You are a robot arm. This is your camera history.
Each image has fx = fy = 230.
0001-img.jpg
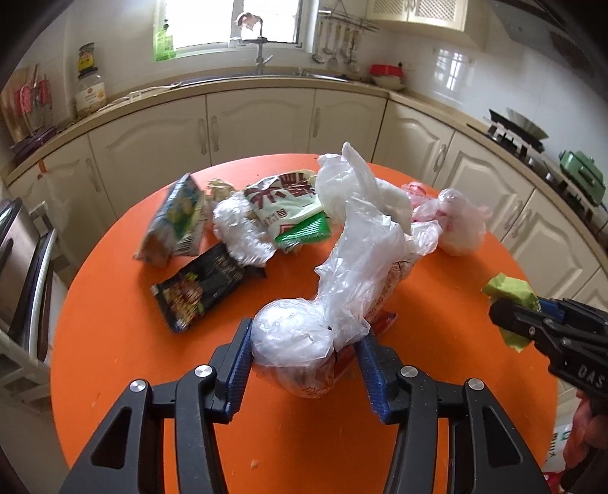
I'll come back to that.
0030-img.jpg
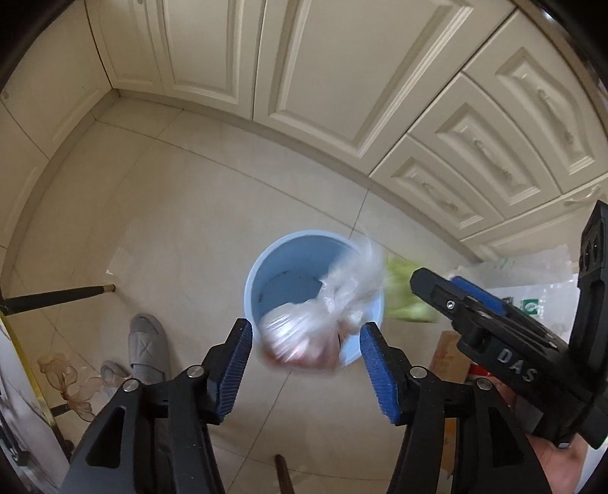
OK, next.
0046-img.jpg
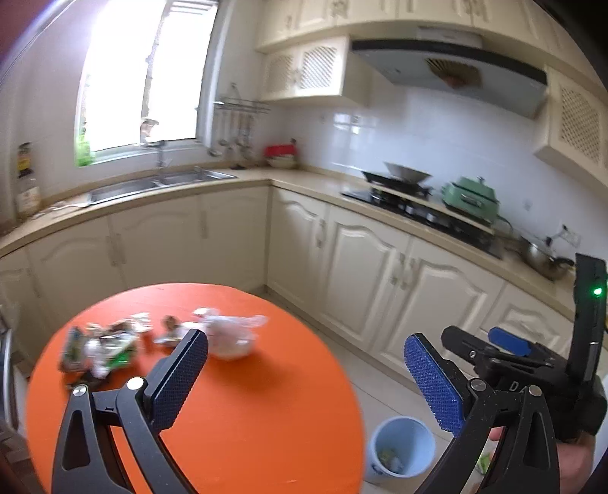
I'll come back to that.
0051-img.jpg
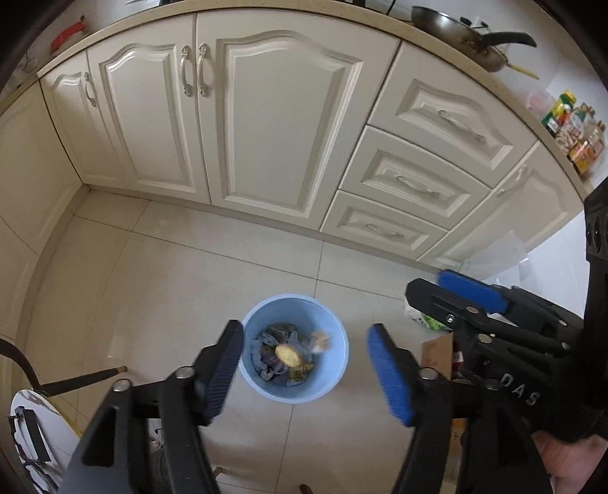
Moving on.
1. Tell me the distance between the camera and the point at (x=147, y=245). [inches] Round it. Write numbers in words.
thirty inches
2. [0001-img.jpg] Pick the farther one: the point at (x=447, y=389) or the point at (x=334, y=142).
the point at (x=334, y=142)
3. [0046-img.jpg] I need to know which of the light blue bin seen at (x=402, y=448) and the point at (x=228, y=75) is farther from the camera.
the point at (x=228, y=75)
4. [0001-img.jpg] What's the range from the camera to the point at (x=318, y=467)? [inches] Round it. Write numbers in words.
six inches
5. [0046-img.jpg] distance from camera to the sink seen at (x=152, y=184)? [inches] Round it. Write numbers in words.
thirty-eight inches
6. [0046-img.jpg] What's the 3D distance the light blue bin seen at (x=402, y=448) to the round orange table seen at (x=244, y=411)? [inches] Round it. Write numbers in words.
thirty-three inches
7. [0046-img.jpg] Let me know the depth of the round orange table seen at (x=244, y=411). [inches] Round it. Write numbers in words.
eleven inches
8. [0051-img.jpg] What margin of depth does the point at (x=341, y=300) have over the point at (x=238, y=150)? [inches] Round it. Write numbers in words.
ten inches
